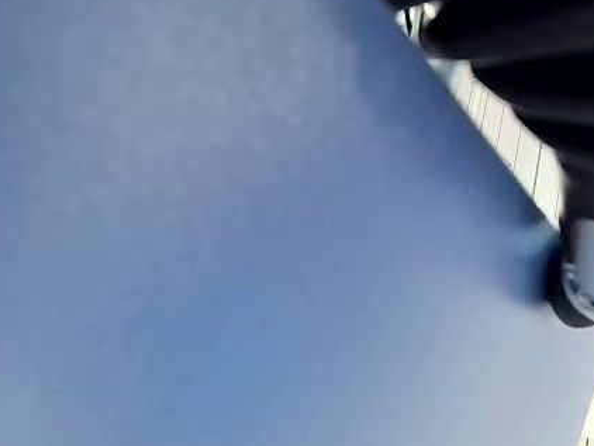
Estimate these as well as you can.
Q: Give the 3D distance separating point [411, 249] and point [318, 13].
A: Roughly 3.9 centimeters in a straight line.
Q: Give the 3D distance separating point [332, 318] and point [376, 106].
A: Roughly 3.1 centimeters in a straight line.
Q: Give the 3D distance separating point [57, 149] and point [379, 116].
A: Roughly 3.9 centimeters in a straight line.
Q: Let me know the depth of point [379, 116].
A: It's 5.9 centimeters away.
